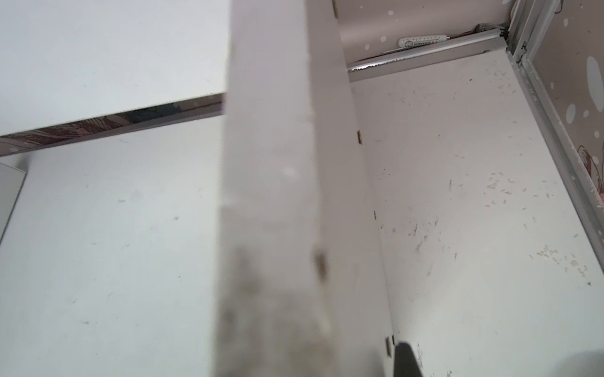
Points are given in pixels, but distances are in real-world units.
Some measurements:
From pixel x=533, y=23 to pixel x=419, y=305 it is 42.7 cm.
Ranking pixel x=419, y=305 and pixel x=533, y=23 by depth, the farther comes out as pixel x=533, y=23.
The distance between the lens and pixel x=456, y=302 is 33.9 cm.
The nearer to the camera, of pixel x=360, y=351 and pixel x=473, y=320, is pixel x=360, y=351.
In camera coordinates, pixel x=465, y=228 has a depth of 36.5 cm.
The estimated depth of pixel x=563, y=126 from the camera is 41.3 cm.
